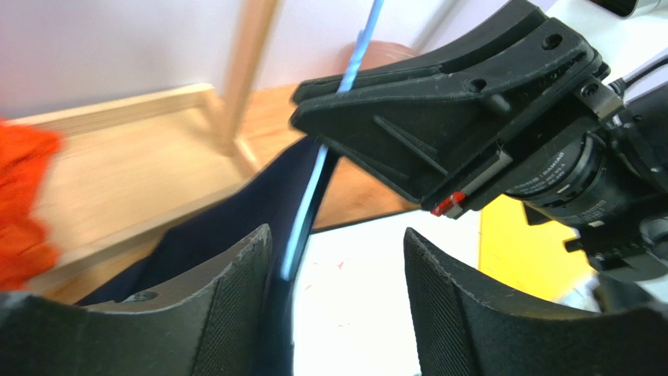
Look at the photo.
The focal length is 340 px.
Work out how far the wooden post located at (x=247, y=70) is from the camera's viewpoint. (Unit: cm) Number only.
47.1
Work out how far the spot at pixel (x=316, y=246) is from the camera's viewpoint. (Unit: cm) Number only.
43.4
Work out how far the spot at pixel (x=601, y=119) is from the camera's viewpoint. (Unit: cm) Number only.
13.5
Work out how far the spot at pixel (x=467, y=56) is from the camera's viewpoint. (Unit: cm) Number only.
16.0
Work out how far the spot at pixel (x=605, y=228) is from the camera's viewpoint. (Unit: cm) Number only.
21.0
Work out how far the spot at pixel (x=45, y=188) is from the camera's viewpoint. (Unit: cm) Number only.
50.2
